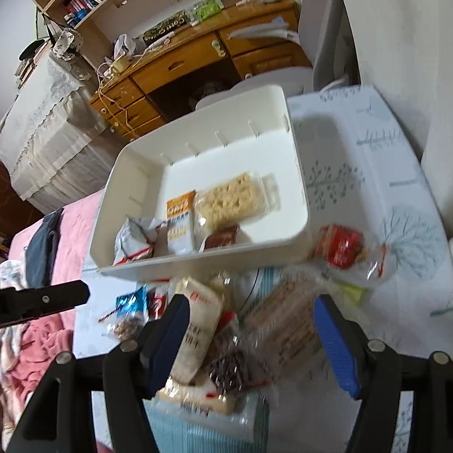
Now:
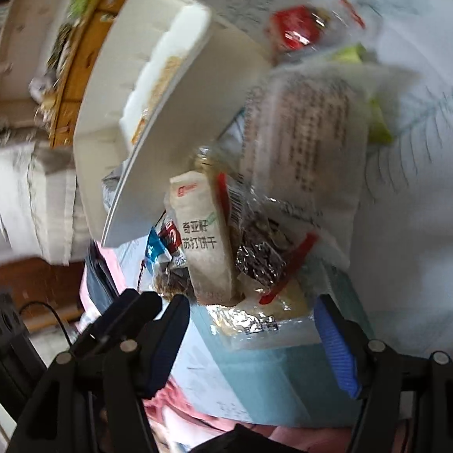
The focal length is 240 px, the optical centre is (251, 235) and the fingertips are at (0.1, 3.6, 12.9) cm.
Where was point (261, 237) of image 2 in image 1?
[235, 365]
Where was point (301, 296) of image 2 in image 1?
[233, 404]
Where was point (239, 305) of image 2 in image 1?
[189, 388]
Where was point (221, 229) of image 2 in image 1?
[207, 341]
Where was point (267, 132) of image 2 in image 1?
[280, 318]
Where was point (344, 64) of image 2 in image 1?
[349, 297]
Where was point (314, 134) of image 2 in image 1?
[304, 341]
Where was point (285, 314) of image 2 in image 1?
[216, 409]
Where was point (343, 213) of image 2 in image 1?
[291, 381]
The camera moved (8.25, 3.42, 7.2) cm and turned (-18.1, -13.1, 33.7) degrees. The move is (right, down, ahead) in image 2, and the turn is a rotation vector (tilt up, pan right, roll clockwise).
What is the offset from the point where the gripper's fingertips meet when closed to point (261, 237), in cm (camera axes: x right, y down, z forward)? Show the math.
Same point in image 1: (235, 365)
Lens distortion: too large to triangulate
Depth by eye ≈ 16.3 cm
Right of the camera = (x - centre x) * depth / focal length = (261 - 251) * 16.3 / 240 = 0.7 cm
Down from the camera = (y - centre y) * depth / focal length = (237 - 235) * 16.3 / 240 = 0.1 cm
From the fingertips = (right, down, depth) - fingertips = (0.7, 0.1, 16.3) - (0.1, 3.6, 12.9) = (0.6, -3.5, 3.4) cm
Is that point where the fingertips would close? no
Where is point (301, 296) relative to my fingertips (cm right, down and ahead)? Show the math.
Same point in image 1: (233, 404)
Lens distortion: too large to triangulate
Depth by eye ≈ 19.0 cm
Right of the camera ≈ 4.1 cm
Down from the camera ≈ 5.0 cm
From the fingertips = (right, down, depth) - fingertips = (4.1, 5.0, 19.0) - (0.1, 3.6, 12.9) = (4.0, 1.4, 6.1) cm
Is that point where the fingertips would close? no
